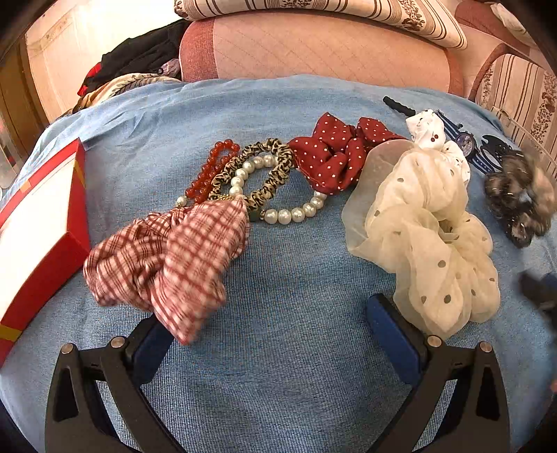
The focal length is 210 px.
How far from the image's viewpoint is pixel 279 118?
0.214 meters

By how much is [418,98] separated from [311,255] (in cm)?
45.8

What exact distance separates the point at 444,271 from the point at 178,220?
12.7 cm

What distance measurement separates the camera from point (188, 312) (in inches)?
2.88

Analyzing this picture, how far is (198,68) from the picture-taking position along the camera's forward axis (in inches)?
14.13

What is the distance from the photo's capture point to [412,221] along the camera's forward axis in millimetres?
84

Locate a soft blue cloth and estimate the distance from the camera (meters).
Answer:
[278,264], 0.118 meters

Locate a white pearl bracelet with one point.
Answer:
(278, 205)

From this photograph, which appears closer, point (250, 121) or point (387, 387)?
point (387, 387)

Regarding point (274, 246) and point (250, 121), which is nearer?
point (274, 246)

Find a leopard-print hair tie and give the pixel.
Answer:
(261,167)

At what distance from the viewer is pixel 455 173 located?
0.324 ft

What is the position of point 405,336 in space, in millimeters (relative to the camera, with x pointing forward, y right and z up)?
(66, 50, -40)

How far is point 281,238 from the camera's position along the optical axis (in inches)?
5.05

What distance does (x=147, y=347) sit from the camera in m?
0.064

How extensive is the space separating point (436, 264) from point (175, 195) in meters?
0.169

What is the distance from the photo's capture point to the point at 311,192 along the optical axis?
148 mm

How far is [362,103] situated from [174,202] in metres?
0.271

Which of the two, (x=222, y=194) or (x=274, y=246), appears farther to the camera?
(x=222, y=194)

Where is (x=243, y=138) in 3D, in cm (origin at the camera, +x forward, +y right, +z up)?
(18.8, -3.2, 9.0)

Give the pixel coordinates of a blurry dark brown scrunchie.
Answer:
[518,199]
